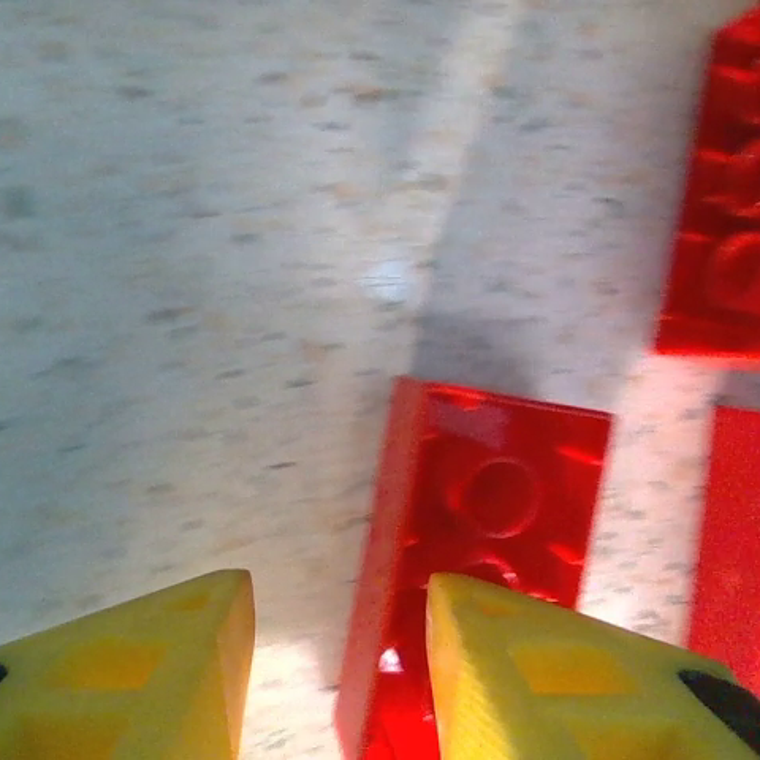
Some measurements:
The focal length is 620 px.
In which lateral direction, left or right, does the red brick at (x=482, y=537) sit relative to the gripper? right
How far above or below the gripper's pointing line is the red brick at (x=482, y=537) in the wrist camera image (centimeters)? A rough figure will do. up by 1 centimeter
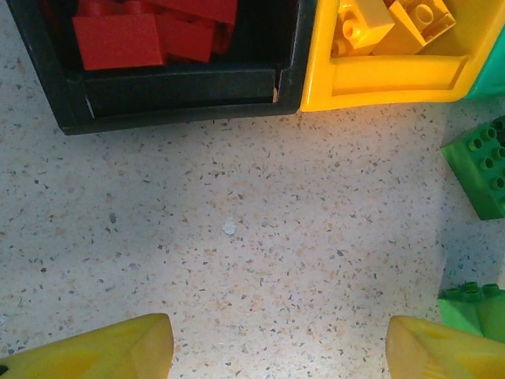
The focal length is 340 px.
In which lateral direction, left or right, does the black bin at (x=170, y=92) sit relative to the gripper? left
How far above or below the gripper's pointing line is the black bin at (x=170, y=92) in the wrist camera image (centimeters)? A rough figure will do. up by 5 centimeters
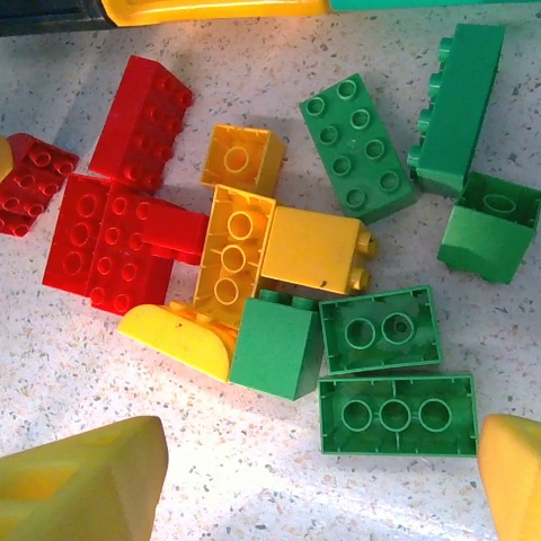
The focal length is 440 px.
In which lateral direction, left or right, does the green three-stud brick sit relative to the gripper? right
